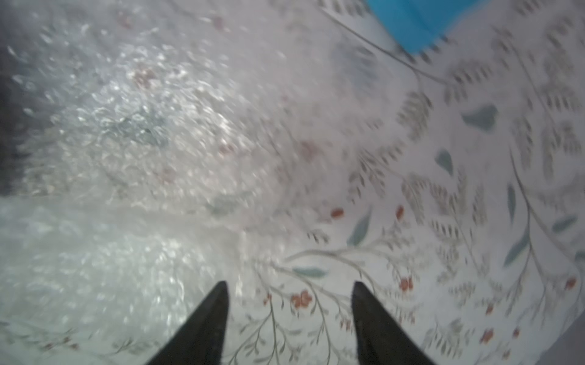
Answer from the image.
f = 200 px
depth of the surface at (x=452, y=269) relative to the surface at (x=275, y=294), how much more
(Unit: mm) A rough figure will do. 29 mm
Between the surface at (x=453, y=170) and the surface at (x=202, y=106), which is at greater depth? the surface at (x=453, y=170)
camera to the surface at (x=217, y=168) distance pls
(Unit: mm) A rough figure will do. 125 mm
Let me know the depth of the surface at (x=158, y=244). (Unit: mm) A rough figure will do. 128 mm
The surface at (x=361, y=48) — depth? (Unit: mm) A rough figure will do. 125 mm
